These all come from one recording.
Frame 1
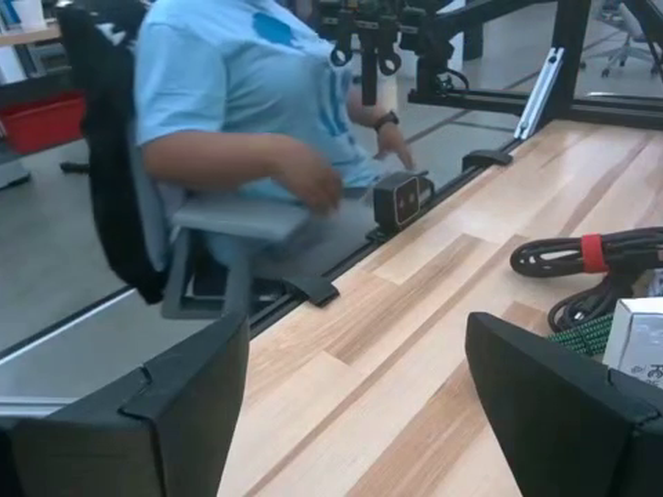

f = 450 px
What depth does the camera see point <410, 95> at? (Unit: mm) 904
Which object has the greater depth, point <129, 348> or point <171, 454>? point <129, 348>
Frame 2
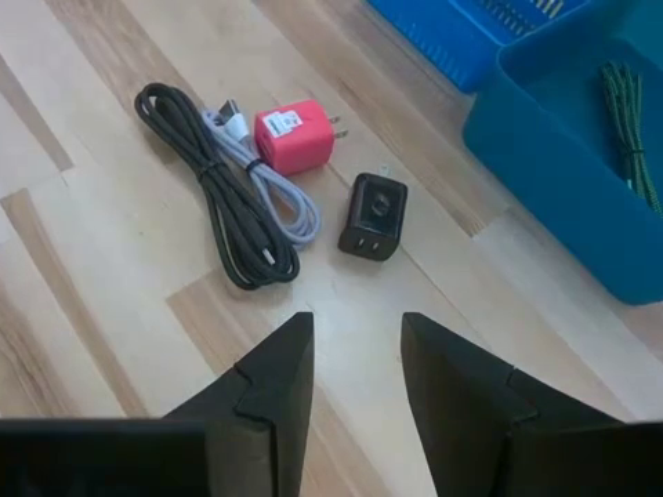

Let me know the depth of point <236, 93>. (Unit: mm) 306
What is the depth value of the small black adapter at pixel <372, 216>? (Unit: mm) 248
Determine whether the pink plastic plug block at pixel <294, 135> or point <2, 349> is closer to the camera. point <2, 349>
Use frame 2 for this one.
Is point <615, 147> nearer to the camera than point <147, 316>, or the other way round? point <147, 316>
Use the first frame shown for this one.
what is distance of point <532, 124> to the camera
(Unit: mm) 689
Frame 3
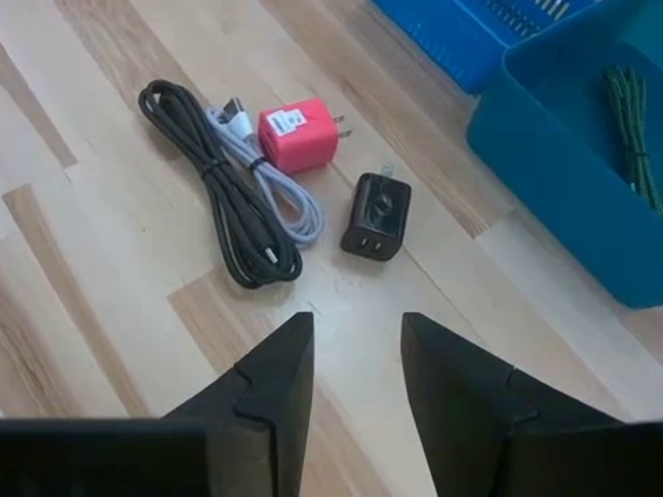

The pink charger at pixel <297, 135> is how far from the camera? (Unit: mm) 258
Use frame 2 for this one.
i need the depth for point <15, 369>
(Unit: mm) 207
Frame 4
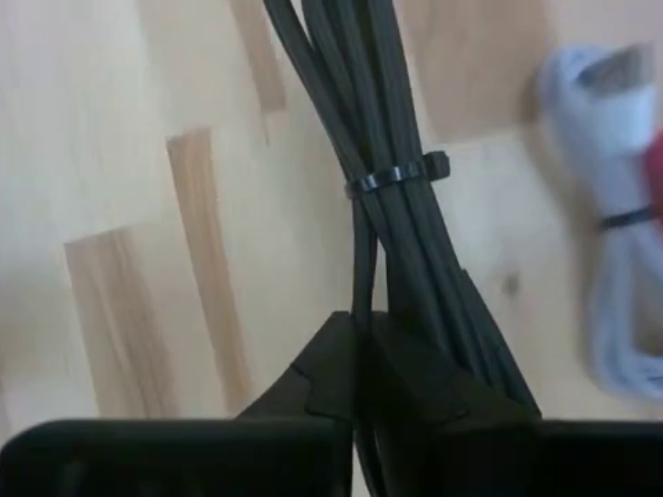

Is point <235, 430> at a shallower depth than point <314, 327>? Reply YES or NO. YES.
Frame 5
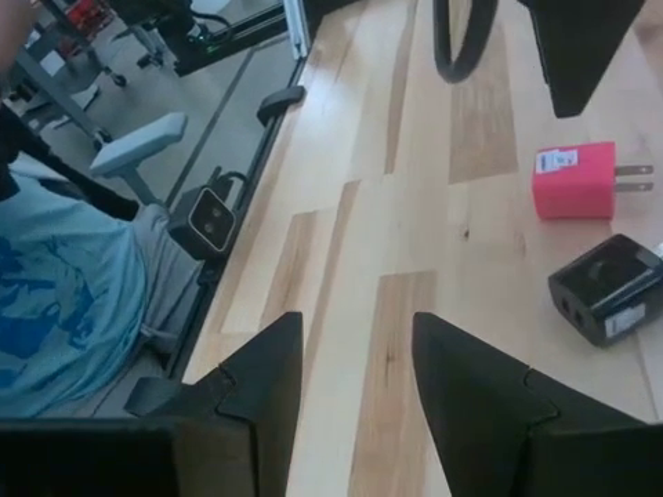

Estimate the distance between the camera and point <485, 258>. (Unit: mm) 271
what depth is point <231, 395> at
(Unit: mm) 64
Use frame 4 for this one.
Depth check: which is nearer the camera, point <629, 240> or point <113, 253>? point <629, 240>
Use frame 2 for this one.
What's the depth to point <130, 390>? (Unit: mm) 214
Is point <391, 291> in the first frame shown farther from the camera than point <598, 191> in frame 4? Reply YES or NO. YES.
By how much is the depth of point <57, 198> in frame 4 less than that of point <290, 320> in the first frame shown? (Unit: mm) 227
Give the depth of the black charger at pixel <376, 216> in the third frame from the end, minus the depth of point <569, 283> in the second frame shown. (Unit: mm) -47
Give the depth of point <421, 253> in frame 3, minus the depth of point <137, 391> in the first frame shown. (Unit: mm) 216
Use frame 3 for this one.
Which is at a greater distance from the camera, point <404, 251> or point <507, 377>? point <404, 251>
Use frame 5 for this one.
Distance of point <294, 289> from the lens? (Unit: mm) 324
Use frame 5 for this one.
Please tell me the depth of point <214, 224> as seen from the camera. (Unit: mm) 373
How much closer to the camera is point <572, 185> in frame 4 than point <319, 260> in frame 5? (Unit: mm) 188
